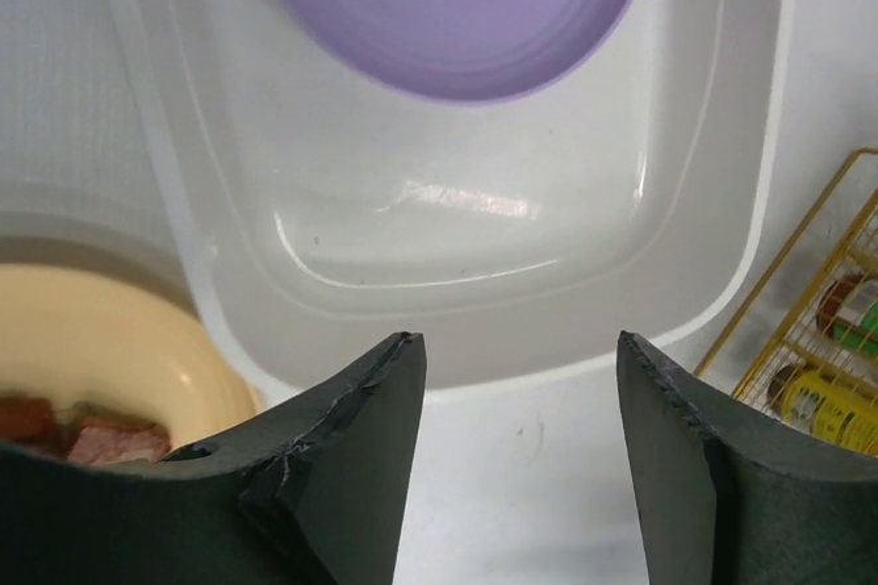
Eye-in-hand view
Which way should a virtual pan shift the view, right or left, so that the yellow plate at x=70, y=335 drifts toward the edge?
Right
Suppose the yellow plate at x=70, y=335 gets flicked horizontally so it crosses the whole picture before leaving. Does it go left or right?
Right
